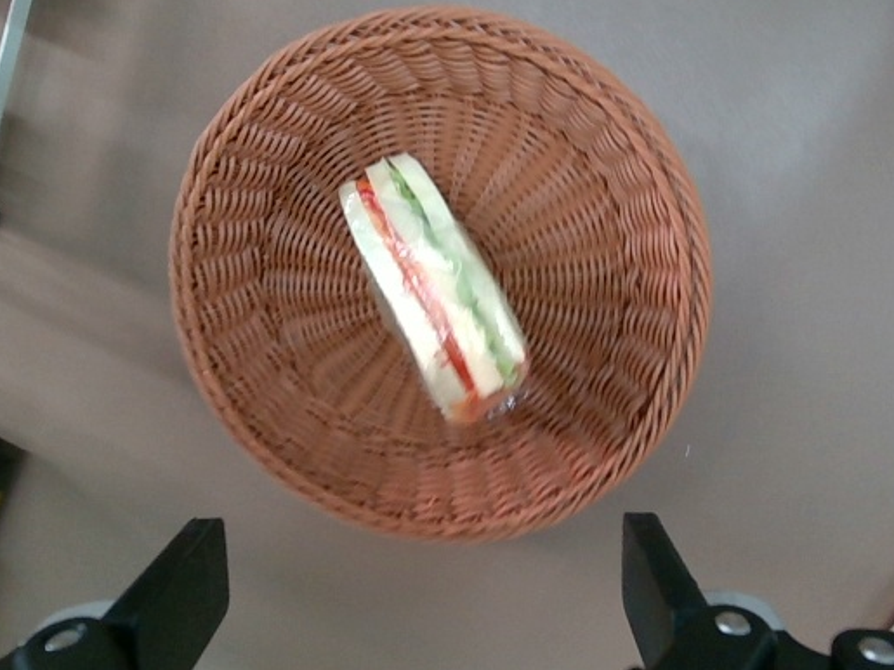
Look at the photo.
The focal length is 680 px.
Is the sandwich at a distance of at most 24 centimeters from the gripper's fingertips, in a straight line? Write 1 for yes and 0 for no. 1
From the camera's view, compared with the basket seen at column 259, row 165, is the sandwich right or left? Right
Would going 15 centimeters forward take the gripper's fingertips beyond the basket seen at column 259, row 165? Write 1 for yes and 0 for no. 0
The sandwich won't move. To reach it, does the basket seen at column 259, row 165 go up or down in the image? Down
